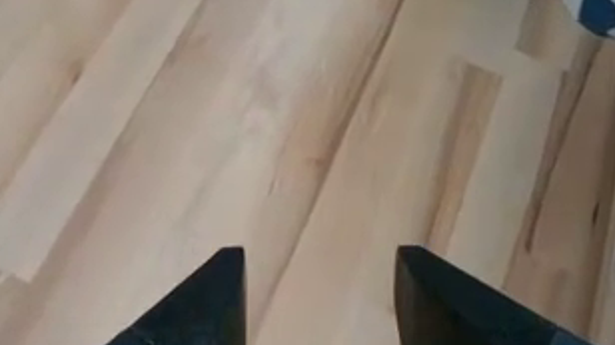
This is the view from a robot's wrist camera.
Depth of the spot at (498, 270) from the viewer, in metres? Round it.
The estimated depth of the spot at (498, 270) from the camera is 0.44 metres.
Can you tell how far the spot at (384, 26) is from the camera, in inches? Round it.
The camera sees the spot at (384, 26) at a depth of 20 inches.
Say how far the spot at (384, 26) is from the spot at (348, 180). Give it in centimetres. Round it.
The straight-line distance between the spot at (384, 26) and the spot at (348, 180) is 13 centimetres.
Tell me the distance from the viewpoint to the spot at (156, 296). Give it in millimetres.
In camera coordinates, the spot at (156, 296) has a depth of 398 millimetres.
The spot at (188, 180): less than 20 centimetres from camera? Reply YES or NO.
NO
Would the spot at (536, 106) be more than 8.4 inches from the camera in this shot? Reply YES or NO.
YES
